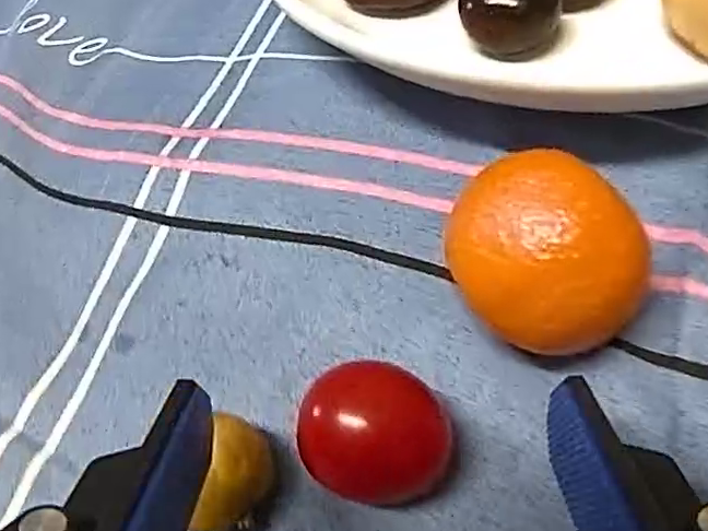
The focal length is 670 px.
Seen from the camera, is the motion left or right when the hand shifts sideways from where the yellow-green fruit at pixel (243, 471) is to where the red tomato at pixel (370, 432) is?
right

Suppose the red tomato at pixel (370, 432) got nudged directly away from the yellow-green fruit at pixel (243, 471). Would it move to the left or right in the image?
right

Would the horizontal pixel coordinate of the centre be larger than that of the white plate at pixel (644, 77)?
no

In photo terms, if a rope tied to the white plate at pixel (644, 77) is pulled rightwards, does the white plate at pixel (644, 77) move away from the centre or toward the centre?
away from the centre

